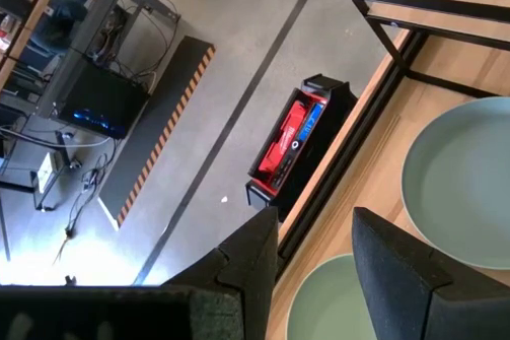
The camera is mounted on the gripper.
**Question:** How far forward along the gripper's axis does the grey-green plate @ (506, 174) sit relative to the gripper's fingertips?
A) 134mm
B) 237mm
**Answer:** B

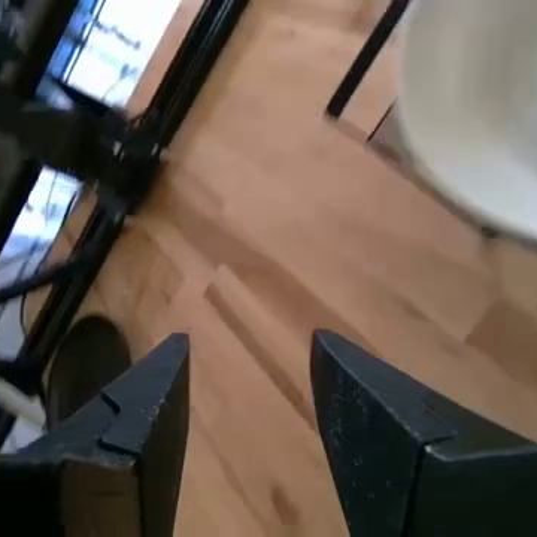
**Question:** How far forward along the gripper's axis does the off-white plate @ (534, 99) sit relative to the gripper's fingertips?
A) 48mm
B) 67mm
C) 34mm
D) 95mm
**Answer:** D

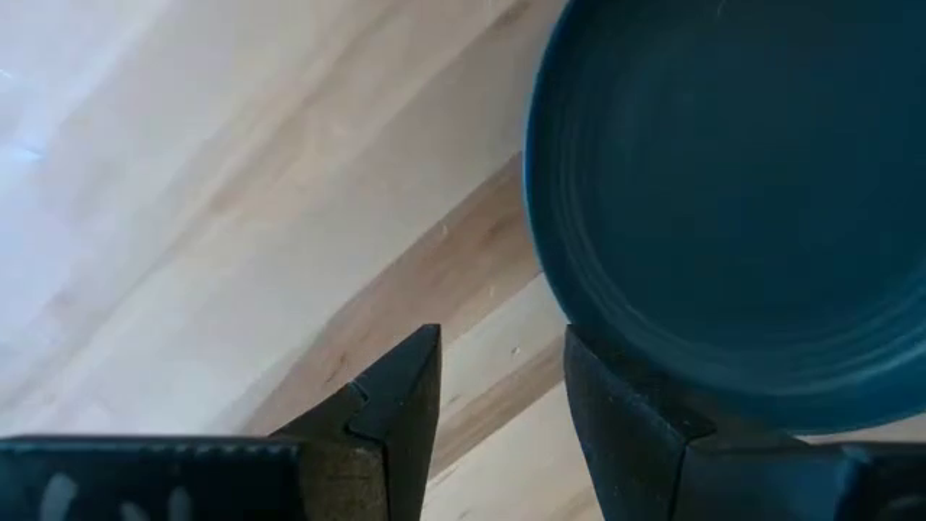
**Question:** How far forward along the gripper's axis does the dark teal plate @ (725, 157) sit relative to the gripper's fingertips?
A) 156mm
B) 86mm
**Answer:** B

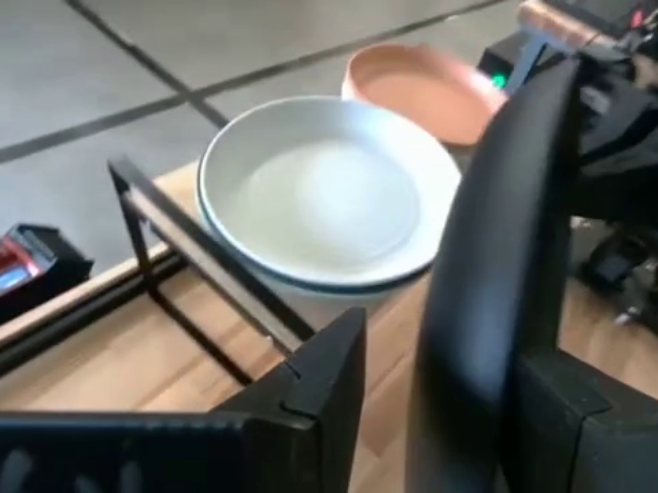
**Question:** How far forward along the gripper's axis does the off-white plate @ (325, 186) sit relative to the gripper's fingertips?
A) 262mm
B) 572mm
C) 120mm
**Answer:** A

